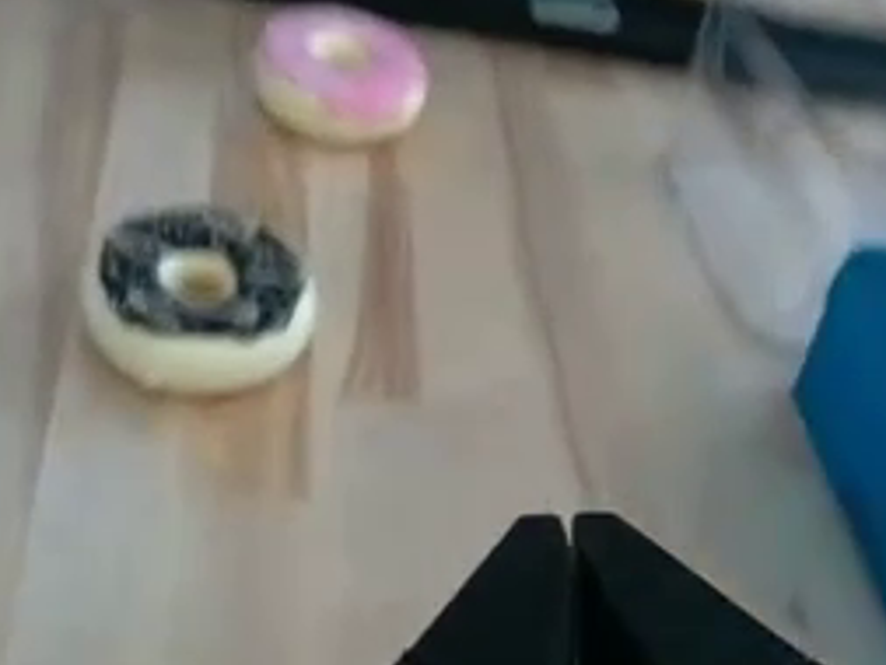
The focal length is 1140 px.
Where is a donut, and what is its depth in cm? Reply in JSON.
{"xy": [197, 285], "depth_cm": 40.3}
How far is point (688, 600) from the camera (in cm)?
8.5
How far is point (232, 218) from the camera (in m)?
0.43
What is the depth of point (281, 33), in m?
0.53
